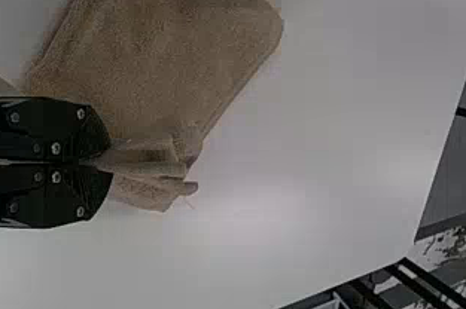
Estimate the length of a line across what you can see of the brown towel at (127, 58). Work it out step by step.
Actual size ~ 16.8 cm
Endpoints: (61, 21), (220, 112)
Size in the image = sqrt((220 - 61)**2 + (112 - 21)**2) = 183 px
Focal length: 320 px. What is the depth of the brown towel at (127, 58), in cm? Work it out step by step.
Depth = focal length * actual size / size in the image = 320 * 16.8 / 183 = 29.4 cm
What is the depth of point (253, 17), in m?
0.323
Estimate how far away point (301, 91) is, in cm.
39.5
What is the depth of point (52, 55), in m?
0.262
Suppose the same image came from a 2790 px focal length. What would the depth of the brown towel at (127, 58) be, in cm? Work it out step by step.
Depth = focal length * actual size / size in the image = 2790 * 16.8 / 183 = 256.1 cm
